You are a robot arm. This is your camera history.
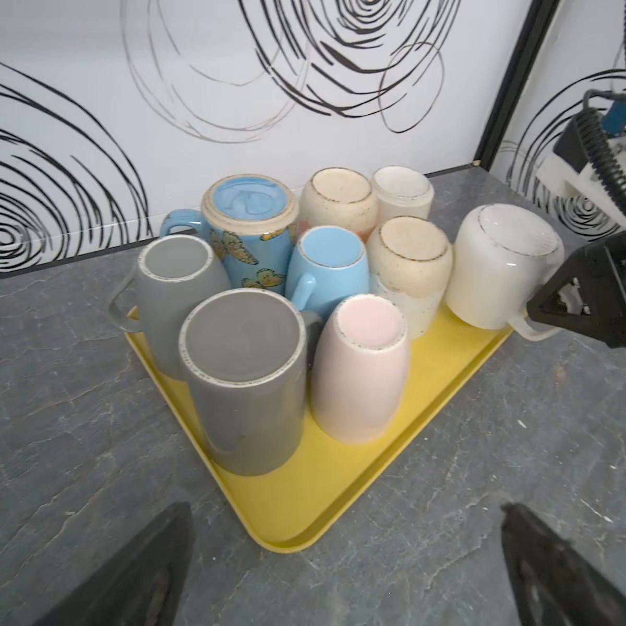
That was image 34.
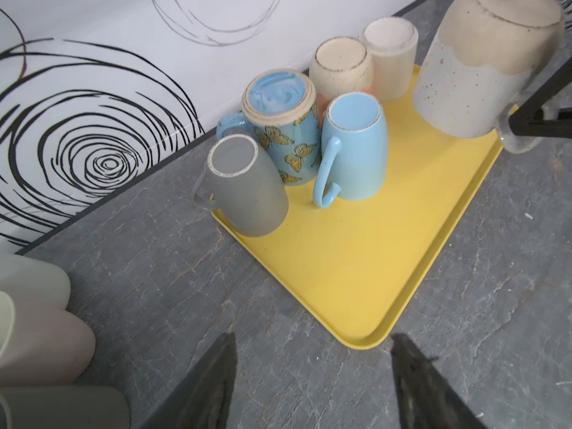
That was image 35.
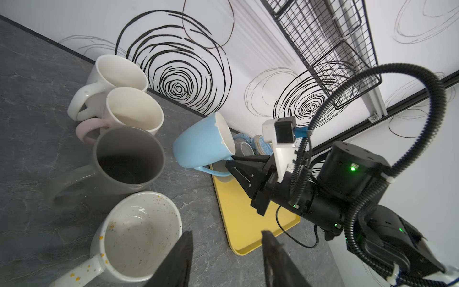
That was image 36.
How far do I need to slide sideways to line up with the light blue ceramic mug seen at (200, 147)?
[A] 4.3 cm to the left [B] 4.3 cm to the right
A
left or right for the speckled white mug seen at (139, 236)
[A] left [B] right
A
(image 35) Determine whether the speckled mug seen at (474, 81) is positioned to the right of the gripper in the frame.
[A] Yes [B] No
A
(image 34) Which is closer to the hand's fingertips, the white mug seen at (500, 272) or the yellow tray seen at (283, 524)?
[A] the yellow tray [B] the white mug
A
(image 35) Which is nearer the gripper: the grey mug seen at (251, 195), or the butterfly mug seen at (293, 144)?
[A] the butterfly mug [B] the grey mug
B
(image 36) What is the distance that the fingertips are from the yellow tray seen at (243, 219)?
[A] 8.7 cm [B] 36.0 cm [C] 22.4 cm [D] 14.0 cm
B
